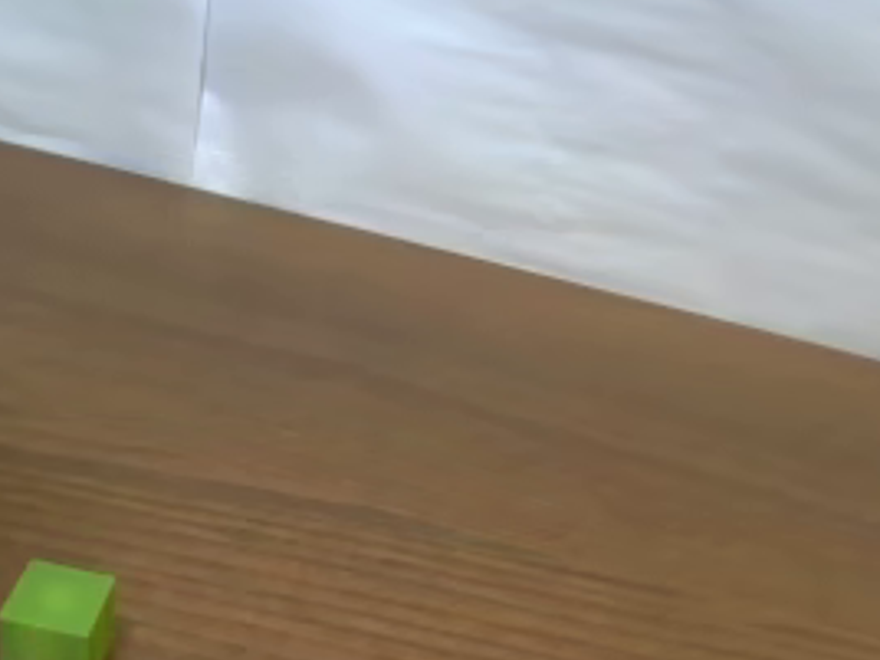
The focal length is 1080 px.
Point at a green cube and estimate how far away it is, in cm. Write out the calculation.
Location: (64, 599)
Edge pixels: (3, 617), (108, 641)
Apparent span = √((108 − 3)² + (641 − 617)²) = 108 px
Actual span ≈ 3.0 cm
Depth = focal length × actual span / apparent span = 1080 × 3.0 / 108 = 30.0 cm
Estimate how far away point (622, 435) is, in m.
0.487
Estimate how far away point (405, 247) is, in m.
0.618
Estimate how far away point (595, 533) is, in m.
0.422
